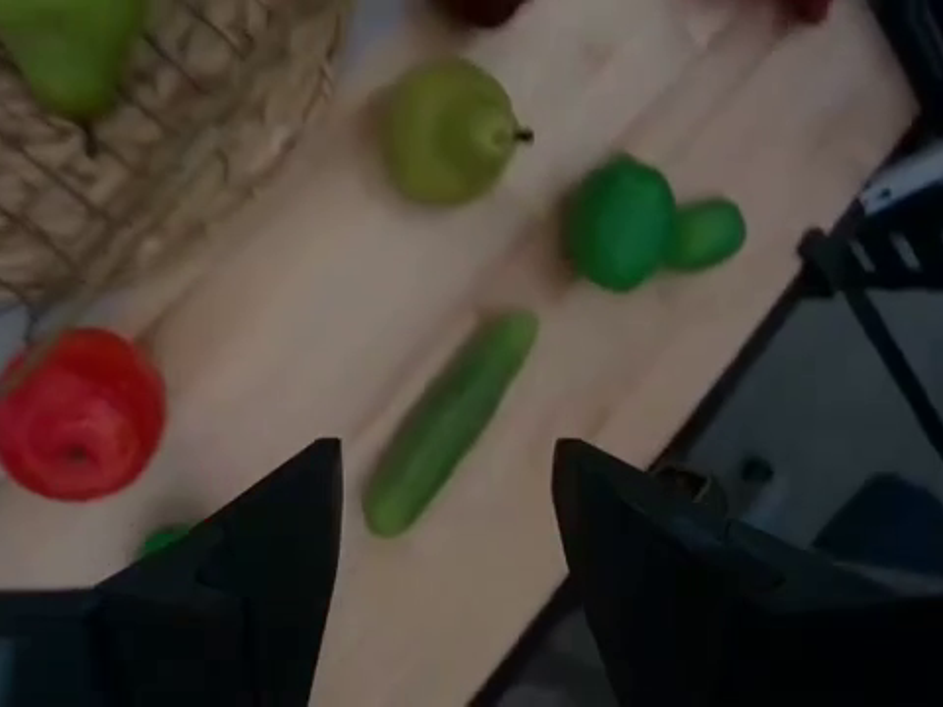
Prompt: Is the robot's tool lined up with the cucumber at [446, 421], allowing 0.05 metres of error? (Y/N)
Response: N

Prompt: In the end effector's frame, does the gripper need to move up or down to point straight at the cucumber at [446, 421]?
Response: Move down.

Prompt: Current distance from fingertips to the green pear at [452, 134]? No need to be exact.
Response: About 26 centimetres.

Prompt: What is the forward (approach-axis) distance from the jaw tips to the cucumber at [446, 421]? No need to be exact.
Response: The cucumber at [446, 421] is 26 centimetres ahead.

